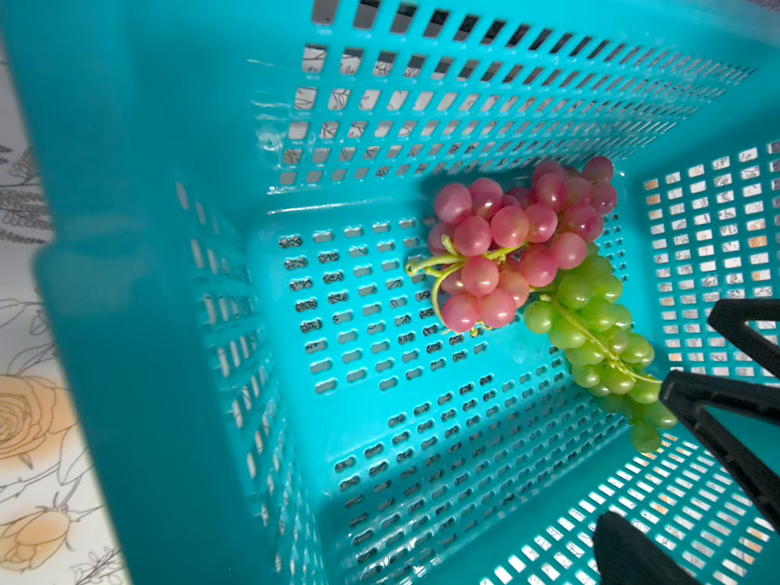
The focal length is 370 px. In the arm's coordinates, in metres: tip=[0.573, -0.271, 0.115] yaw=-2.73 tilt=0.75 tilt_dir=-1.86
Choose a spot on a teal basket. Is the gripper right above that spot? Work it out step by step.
Teal basket: at (361, 477)
Spot straight below the gripper: (319, 455)
Gap right in the image ≈ 0.022 m
Gap up in the image ≈ -0.013 m
Image right, in the arm's axes = (cos(yaw), sin(yaw)) = (cos(-2.73), sin(-2.73)) = (-0.916, -0.400)
Image up, in the arm's axes = (-sin(yaw), cos(yaw)) = (0.400, -0.916)
Move = gap right · image right + gap up · image up = 0.022 · (-0.916, -0.400) + (-0.013) · (0.400, -0.916) = (-0.025, 0.003) m
New position = tip + move = (0.573, -0.271) + (-0.025, 0.003) = (0.548, -0.268) m
Length of the move = √((-0.025)² + 0.003²) = 0.025 m
Lined up (within 0.02 m)? 0.025 ≥ 0.02, so no
